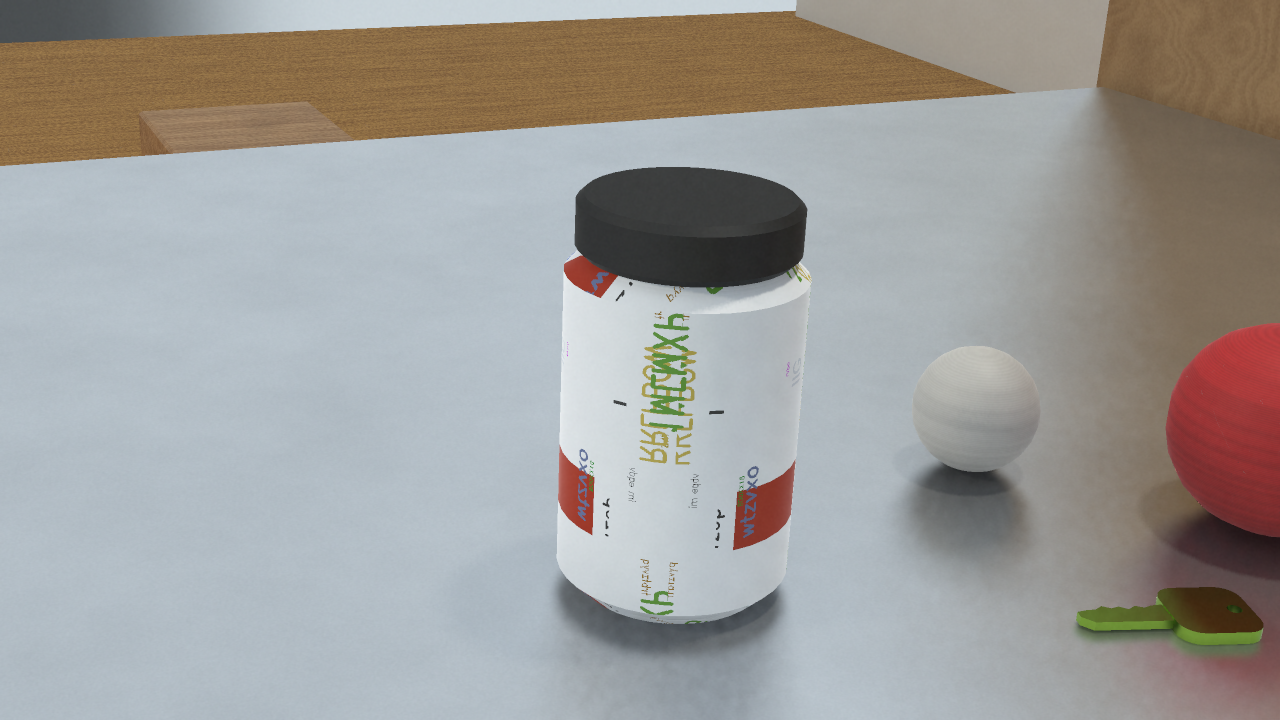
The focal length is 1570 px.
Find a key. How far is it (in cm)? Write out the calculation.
Position in the image: (1185, 616)
Opposite edges: (1077, 616), (1257, 616)
Apparent size = 1257 - 1077 = 180 px
Real size ≈ 4.8 cm
Distance from the camera = focal length · real size / apparent size = 1570 · 4.8 / 180 = 41.9 cm
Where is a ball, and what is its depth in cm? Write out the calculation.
Position in the image: (976, 408)
Opposite edges: (912, 409), (1040, 409)
Apparent size = 1040 - 912 = 128 px
Real size ≈ 3.9 cm
Distance from the camera = focal length · real size / apparent size = 1570 · 3.9 / 128 = 47.8 cm
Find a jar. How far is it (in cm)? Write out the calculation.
Position in the image: (681, 391)
Opposite edges: (668, 623), (693, 167)
Apparent size = √((693 - 668)² + (623 - 167)²) = 457 px
Real size ≈ 11.7 cm
Distance from the camera = focal length · real size / apparent size = 1570 · 11.7 / 457 = 40.2 cm
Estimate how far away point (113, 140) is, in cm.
342.2
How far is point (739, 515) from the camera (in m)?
0.393
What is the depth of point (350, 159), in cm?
82.3
